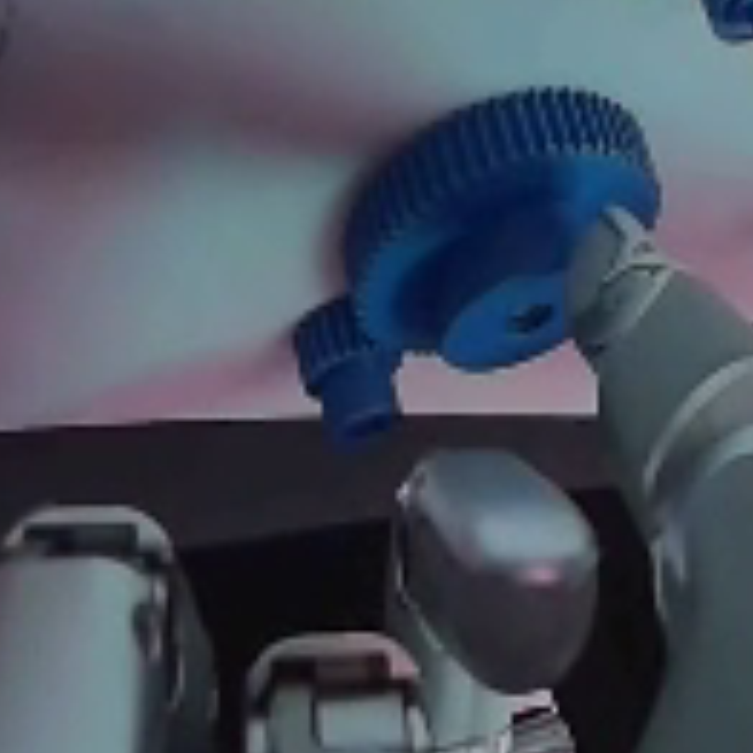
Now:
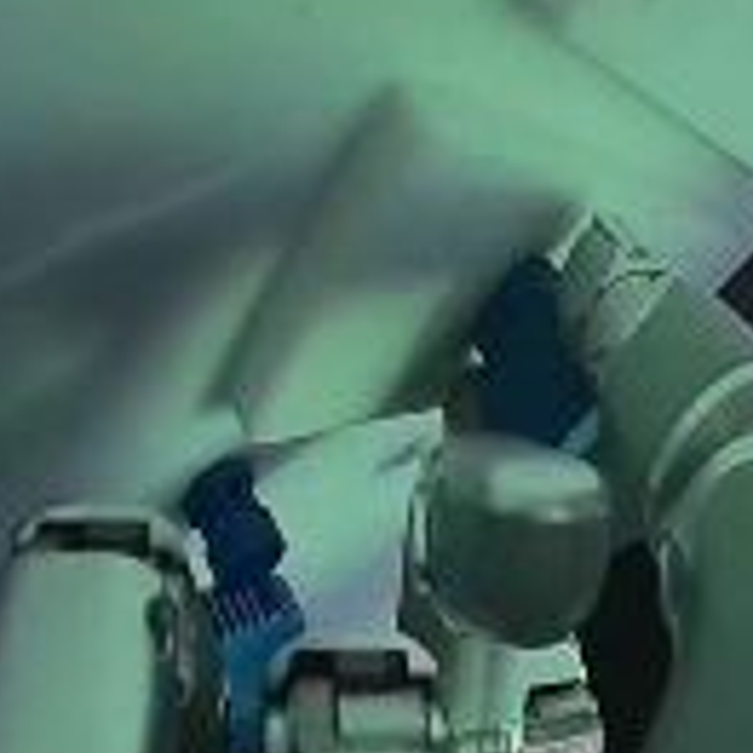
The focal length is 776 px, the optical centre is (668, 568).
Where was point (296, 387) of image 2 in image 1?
out of view
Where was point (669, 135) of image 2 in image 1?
out of view
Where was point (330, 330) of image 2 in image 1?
out of view
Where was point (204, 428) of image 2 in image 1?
out of view
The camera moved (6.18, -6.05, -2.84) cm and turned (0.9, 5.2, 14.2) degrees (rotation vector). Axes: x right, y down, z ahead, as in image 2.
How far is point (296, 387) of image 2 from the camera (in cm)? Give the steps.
Same point in image 1: out of view, so can't triangulate
Estimated depth ≈ 10.7 cm
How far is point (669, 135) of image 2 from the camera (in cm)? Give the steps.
Same point in image 1: out of view, so can't triangulate
Estimated depth ≈ 13.9 cm
